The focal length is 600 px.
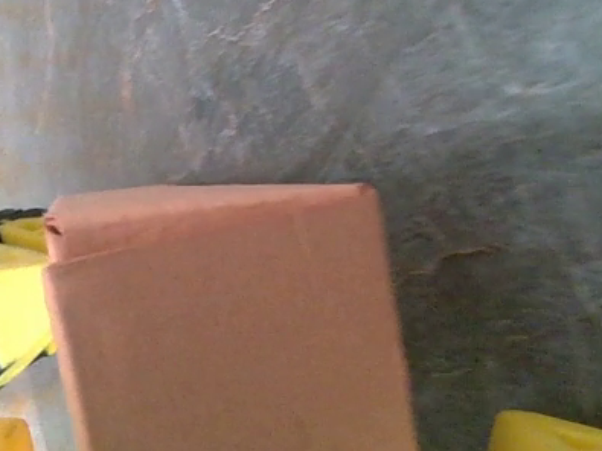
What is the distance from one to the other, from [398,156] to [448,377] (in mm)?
44

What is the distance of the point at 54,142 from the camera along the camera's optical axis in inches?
13.73

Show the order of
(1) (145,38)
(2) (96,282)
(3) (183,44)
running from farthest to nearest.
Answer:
(1) (145,38)
(3) (183,44)
(2) (96,282)

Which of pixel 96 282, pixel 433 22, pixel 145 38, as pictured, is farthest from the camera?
pixel 145 38

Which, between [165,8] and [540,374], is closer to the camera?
[540,374]

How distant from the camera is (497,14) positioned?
9.4cm

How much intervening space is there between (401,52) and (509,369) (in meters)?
0.060

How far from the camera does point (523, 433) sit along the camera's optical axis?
86 mm

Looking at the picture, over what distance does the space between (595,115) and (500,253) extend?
0.028m

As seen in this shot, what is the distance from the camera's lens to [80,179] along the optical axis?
317 mm

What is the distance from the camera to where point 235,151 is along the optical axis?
17.0 cm

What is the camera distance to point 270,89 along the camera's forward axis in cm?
14.8

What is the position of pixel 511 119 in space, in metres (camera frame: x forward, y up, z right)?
(0.096, 0.017, 0.033)

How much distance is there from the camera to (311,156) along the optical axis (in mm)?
140

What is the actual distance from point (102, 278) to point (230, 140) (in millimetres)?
95

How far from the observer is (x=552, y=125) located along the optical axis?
0.090 meters

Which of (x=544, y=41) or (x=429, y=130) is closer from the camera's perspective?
(x=544, y=41)

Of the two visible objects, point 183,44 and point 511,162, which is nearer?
point 511,162

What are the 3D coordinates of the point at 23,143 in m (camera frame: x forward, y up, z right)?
(0.434, 0.062, -0.210)

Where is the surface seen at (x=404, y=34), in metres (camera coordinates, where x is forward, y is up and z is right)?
(0.110, 0.035, 0.019)

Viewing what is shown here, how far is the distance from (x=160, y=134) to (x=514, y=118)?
144mm

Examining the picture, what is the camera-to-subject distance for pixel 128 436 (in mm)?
84
